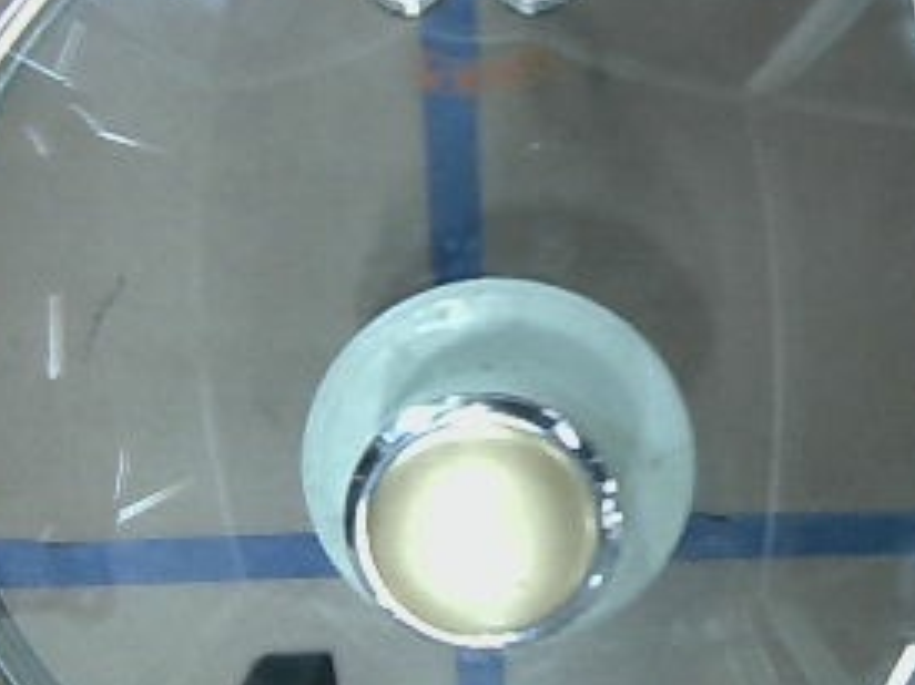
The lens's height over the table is 29.1 centimetres.
